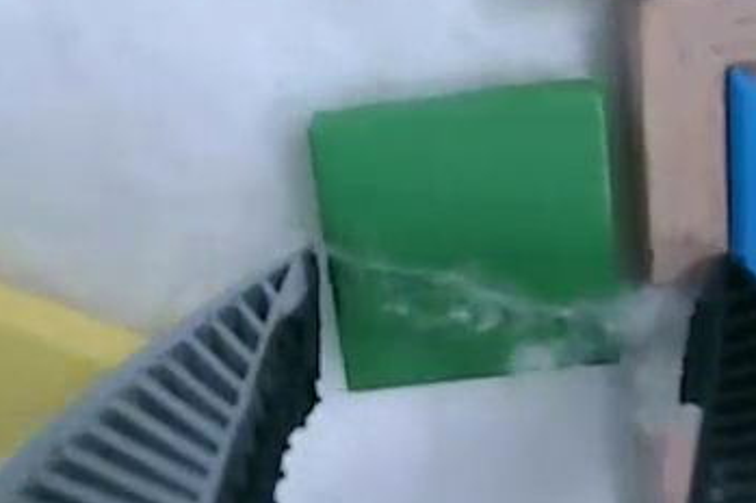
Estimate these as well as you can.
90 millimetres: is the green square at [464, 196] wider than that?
no
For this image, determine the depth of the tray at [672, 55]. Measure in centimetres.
About 11.7 centimetres.
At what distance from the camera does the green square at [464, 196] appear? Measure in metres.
0.116 metres from the camera.
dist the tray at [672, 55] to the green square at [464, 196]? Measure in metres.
They're about 0.030 metres apart.
